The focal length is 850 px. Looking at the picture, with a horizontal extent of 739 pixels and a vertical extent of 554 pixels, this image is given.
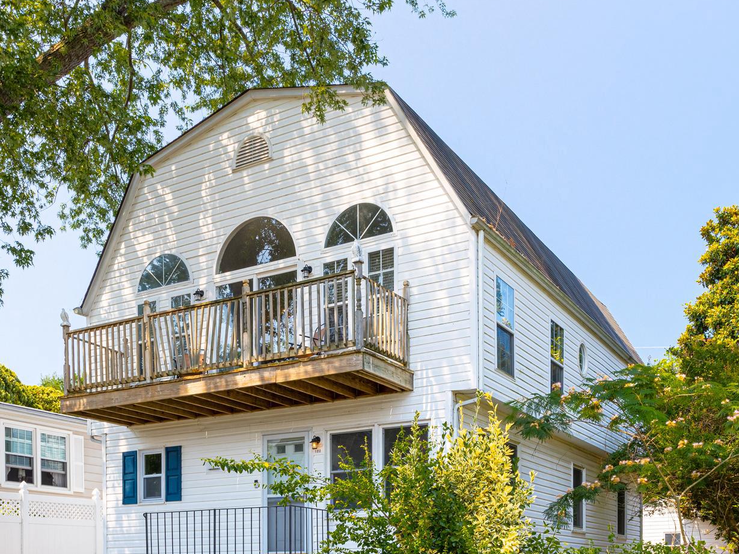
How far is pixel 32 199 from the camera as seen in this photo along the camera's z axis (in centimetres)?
1749

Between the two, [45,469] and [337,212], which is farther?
[45,469]

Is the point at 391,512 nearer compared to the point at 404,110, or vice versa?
the point at 391,512

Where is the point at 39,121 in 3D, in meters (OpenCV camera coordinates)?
(-5.57, -2.63, 14.60)

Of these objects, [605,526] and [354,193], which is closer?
[354,193]

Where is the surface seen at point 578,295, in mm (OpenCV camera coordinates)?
(5035, 462, 20513)

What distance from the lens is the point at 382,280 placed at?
1349 cm

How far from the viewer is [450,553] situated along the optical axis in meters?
6.83

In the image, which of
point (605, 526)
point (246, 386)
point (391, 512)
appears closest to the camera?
point (391, 512)

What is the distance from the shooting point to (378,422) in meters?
13.0

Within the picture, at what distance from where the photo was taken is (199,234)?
15492 mm

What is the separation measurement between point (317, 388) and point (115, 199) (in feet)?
23.4

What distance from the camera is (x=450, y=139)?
17537 mm

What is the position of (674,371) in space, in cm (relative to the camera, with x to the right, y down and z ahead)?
(522, 161, 1451)

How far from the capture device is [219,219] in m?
15.3

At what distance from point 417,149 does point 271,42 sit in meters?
4.38

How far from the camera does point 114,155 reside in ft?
50.4

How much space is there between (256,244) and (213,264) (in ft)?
2.90

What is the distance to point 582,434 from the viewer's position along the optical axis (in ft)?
53.9

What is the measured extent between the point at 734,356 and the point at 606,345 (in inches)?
266

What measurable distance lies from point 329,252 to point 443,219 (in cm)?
207

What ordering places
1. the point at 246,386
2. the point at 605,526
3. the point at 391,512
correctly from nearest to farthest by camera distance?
the point at 391,512, the point at 246,386, the point at 605,526

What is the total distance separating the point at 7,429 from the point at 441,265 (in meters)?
13.1
